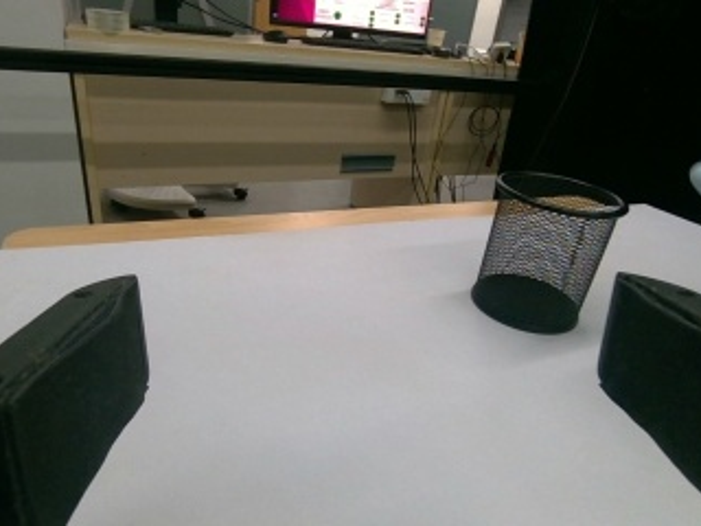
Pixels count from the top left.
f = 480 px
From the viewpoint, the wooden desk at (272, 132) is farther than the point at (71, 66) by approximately 58 centimeters.
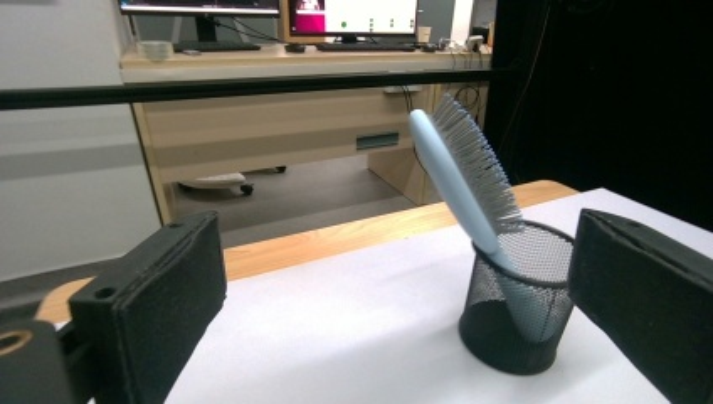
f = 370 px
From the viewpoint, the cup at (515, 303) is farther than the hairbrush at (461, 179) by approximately 4 centimeters.
